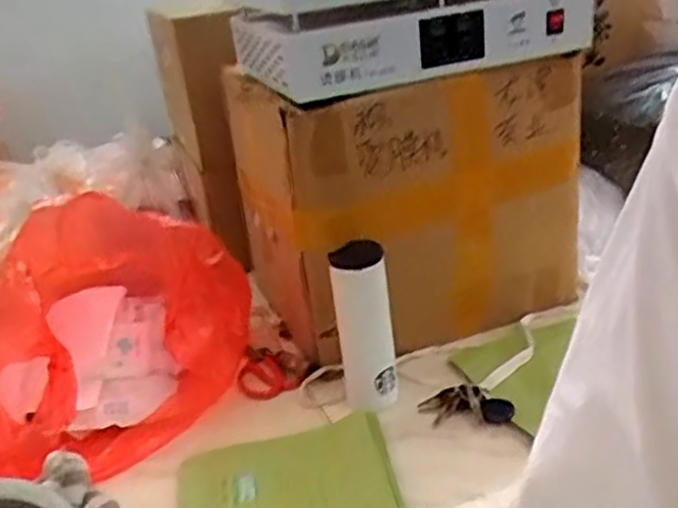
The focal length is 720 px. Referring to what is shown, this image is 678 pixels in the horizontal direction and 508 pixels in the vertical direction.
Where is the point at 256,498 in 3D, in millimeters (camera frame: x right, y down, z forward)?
(-92, 273, 809)

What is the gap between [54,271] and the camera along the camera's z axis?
102.5 cm

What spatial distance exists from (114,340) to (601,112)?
3.164 feet

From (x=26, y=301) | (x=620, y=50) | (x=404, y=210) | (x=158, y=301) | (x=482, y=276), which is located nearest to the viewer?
(x=26, y=301)

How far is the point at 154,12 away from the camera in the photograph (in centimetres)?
122.1

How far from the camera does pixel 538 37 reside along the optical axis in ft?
3.070

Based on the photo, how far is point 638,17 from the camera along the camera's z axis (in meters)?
1.532

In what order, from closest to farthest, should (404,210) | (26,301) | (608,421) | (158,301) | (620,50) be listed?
(608,421)
(26,301)
(404,210)
(158,301)
(620,50)

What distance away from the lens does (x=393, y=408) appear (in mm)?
929

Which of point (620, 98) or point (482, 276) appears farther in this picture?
point (620, 98)

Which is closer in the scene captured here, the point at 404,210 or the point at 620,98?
the point at 404,210

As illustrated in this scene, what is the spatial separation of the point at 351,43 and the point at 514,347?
1.674 ft

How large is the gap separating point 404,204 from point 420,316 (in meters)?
0.179

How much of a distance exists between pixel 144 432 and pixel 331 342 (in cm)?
27.3

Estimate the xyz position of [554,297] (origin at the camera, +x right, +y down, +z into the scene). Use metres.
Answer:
(0.330, 0.067, 1.108)

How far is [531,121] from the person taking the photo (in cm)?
99.0

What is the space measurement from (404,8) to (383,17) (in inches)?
1.33

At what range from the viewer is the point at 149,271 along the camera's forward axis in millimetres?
1169

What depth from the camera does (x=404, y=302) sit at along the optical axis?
3.327 feet

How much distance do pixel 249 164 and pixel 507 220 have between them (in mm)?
396

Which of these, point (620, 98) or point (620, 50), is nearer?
point (620, 98)

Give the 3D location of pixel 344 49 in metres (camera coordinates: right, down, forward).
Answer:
(0.007, -0.242, 0.855)

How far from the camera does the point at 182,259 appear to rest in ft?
3.435
